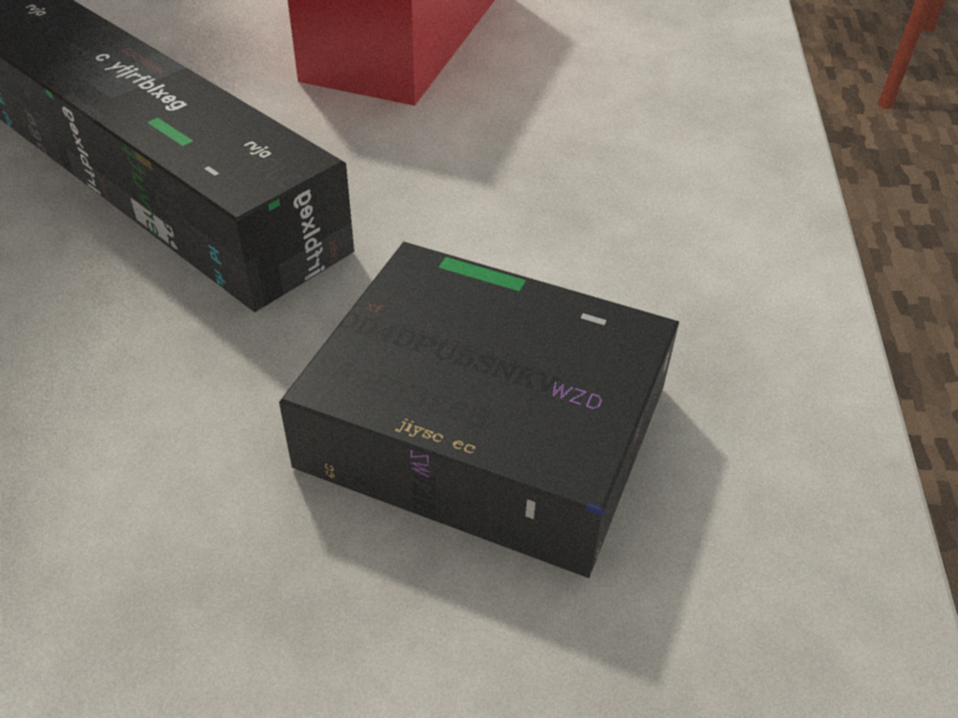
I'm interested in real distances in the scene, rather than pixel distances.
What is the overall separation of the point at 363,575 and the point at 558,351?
0.076 m

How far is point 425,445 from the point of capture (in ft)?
0.732

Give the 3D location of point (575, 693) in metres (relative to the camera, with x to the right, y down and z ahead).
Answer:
(0.022, 0.075, 0.210)

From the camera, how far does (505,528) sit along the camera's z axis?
230 millimetres

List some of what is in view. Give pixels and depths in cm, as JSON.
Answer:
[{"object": "box", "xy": [484, 403], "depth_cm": 23.3}]

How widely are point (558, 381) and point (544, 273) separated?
8.1cm

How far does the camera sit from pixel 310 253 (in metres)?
0.300

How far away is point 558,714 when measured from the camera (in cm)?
20.7

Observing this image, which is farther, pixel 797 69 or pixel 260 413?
pixel 797 69

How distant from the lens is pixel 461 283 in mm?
264

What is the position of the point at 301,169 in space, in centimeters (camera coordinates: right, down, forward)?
(-5.4, -5.8, 28.6)

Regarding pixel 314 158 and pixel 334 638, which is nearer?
pixel 334 638

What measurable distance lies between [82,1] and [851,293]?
1.214 ft

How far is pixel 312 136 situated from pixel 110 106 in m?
0.081

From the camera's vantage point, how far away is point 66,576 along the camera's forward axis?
22.8 cm

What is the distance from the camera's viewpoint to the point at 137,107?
0.309m

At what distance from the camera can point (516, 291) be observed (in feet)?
0.862

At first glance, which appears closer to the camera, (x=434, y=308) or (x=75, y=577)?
(x=75, y=577)
